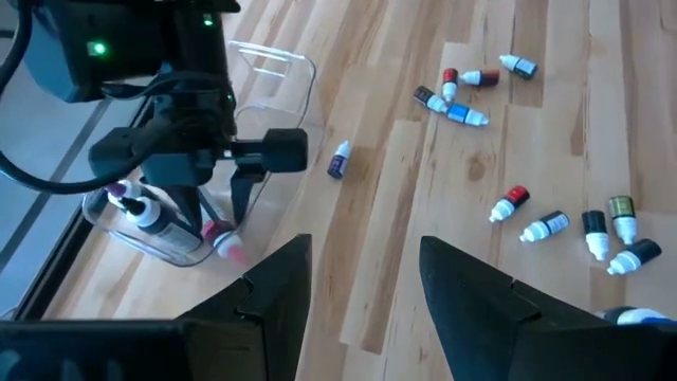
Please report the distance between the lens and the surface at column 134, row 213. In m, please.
Depth: 0.333 m.
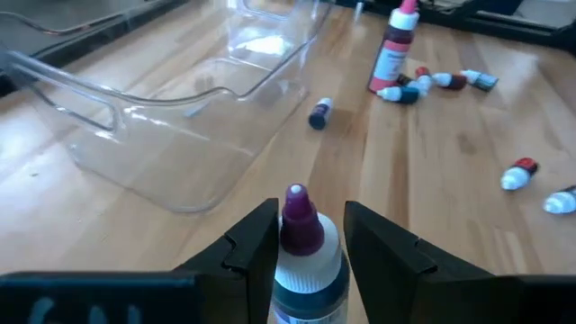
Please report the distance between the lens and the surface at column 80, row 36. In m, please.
Depth: 0.374 m.
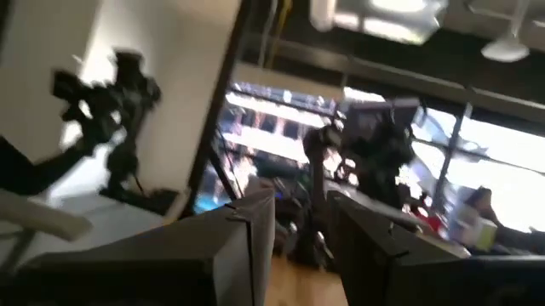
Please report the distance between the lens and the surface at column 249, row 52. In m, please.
Depth: 3.570 m.
